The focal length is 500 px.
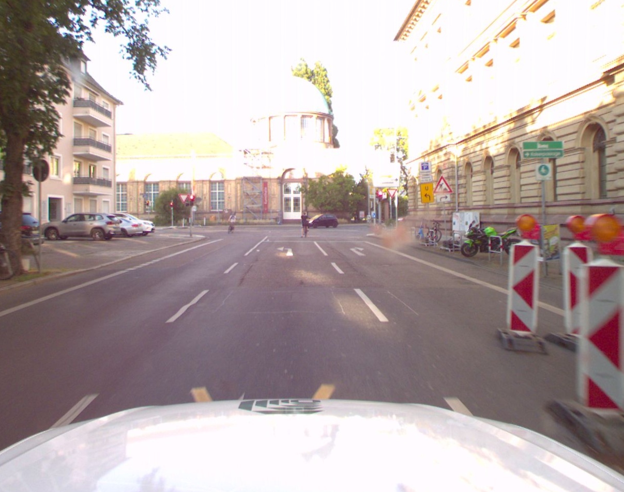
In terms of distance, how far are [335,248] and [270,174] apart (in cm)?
4903

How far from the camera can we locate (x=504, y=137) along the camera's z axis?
24.2m

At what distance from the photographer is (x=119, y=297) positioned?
9.60 m

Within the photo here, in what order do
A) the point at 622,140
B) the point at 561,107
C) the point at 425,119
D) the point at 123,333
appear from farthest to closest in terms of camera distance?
the point at 425,119
the point at 561,107
the point at 622,140
the point at 123,333

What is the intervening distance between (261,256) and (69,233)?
1488 cm

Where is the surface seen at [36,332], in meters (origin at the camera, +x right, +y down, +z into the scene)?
(-3.86, 1.20, 6.81)

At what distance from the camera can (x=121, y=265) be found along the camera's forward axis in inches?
665

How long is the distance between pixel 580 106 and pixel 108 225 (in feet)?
76.9

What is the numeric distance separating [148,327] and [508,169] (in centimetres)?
2113

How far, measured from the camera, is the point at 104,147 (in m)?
36.0

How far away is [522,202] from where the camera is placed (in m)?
24.1

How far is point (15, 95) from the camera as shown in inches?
434

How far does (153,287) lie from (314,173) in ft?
203

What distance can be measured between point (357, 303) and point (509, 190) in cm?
1796

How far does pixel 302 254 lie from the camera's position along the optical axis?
19.5 metres

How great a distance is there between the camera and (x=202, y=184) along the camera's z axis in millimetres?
72091

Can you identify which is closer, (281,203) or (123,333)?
(123,333)

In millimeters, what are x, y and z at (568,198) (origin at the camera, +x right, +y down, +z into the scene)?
(9290, -1776, 19141)

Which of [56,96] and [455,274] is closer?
[56,96]

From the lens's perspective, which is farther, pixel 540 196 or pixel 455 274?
pixel 540 196

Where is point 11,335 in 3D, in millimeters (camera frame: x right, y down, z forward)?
(-4197, 1220, 6747)

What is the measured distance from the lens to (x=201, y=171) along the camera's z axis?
236ft

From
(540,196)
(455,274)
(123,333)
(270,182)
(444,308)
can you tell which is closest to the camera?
(123,333)
